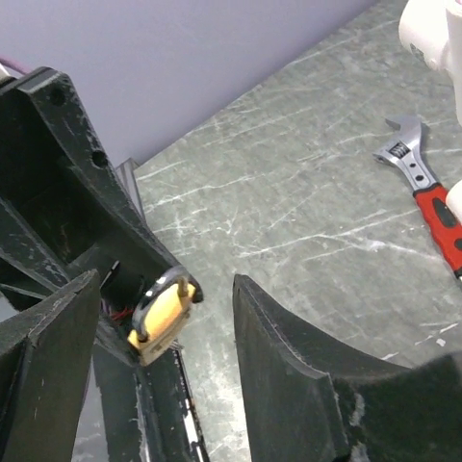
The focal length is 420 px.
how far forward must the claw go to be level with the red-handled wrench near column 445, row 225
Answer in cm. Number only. 19.1
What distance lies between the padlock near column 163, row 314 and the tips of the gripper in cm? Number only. 3.7
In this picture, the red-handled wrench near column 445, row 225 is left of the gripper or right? right
